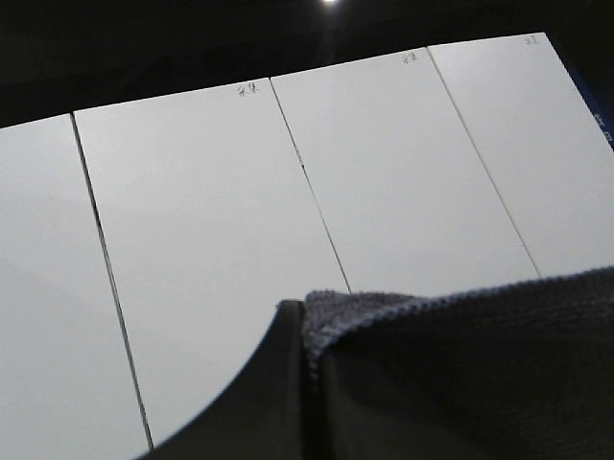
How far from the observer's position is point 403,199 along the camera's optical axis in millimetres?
983

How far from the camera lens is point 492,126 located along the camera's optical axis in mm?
1116

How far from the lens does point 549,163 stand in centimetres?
111.2

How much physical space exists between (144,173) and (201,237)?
160 mm

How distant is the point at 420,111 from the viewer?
108.5 cm

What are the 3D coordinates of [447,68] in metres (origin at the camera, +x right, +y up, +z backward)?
(0.345, 0.341, -1.154)

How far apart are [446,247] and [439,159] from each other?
207 mm

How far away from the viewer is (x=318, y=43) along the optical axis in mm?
2947

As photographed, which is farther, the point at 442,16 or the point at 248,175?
the point at 442,16

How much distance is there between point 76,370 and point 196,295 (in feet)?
0.680

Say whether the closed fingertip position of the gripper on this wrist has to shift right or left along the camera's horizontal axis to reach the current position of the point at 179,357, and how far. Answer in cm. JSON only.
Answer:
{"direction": "left", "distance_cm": 20.3}

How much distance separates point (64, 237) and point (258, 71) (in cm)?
217.2

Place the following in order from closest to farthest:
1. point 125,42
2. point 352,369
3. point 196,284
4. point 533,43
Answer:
point 352,369 → point 196,284 → point 533,43 → point 125,42

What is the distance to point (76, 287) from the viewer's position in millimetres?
775

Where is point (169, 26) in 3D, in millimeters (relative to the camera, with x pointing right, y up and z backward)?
(-739, 995, -2594)

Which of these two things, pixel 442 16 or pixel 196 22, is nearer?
pixel 196 22

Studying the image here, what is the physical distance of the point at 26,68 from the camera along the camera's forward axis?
2.307 metres

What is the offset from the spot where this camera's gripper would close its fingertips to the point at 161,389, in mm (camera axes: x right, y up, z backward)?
(-225, -251, -626)

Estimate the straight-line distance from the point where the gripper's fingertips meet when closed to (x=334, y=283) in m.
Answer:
0.765

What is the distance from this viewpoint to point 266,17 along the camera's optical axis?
281.6 cm

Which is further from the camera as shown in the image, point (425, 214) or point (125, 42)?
point (125, 42)

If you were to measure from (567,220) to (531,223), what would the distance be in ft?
0.311

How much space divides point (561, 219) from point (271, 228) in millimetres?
652

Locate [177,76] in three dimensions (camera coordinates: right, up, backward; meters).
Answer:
(-0.700, 0.727, -2.598)

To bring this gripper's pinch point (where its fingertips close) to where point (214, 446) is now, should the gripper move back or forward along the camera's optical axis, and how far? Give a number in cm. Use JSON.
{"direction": "back", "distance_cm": 6.0}

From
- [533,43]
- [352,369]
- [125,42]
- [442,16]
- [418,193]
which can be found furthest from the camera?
[442,16]

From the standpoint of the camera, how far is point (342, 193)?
0.954 metres
